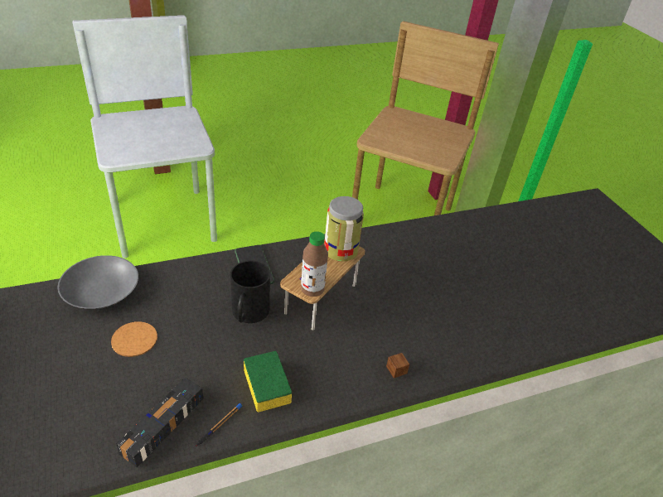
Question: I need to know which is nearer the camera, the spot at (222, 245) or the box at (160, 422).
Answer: box at (160, 422)

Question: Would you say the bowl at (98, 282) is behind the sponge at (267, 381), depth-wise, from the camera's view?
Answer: yes

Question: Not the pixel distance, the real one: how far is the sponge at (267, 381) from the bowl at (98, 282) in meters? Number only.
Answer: 0.51

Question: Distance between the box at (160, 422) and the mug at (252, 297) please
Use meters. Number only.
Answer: 0.32

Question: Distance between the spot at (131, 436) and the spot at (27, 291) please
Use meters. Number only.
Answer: 0.50

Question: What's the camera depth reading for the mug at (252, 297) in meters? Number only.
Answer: 1.23

